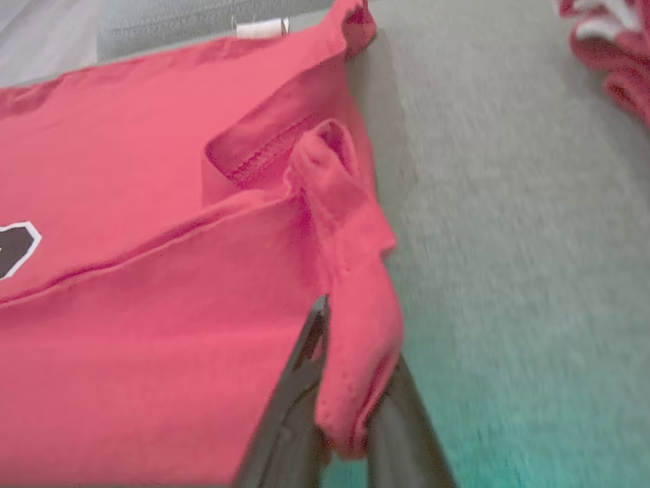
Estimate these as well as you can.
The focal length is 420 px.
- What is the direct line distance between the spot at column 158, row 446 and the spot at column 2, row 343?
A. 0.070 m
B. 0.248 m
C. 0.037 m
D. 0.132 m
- A. 0.070 m
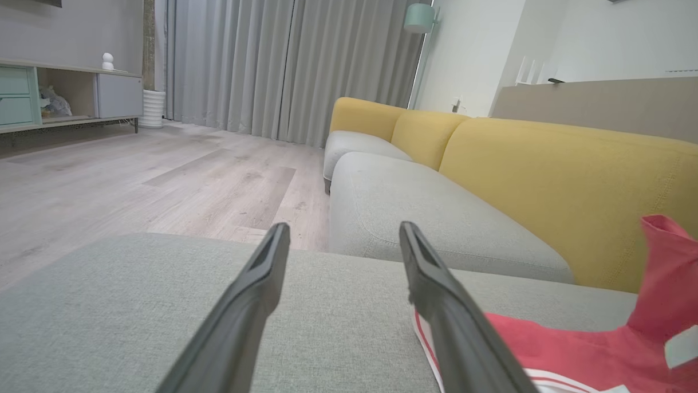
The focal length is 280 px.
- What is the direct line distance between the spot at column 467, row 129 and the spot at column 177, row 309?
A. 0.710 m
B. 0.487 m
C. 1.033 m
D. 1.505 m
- D. 1.505 m
